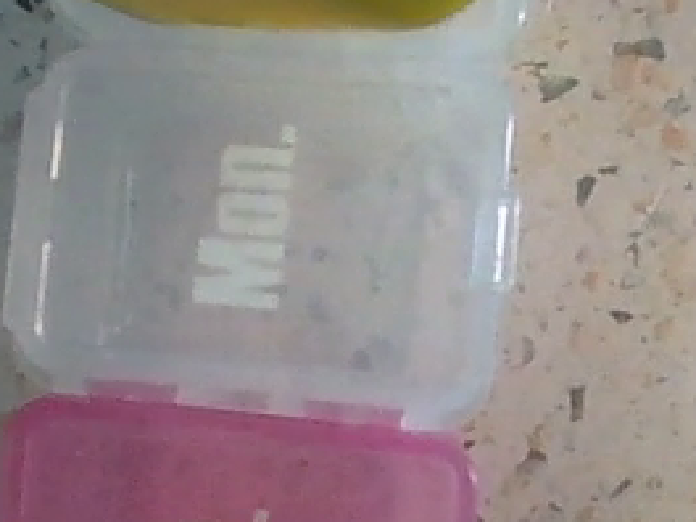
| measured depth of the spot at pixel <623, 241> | 10.1 cm. |
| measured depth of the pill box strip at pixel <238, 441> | 8.1 cm. |
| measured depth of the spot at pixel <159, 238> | 8.4 cm. |
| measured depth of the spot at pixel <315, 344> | 8.2 cm. |
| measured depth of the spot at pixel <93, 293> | 8.4 cm. |
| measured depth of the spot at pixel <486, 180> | 8.2 cm. |
